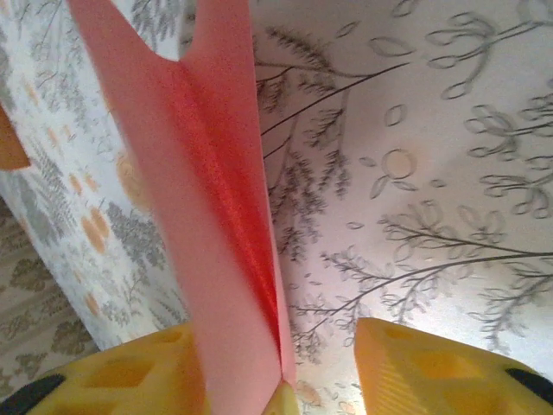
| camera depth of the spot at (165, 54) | 6 in |
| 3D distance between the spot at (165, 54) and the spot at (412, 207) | 5 in |
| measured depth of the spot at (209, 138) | 5 in |
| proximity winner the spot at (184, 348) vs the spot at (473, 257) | the spot at (184, 348) |
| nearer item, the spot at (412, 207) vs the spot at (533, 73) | the spot at (533, 73) |
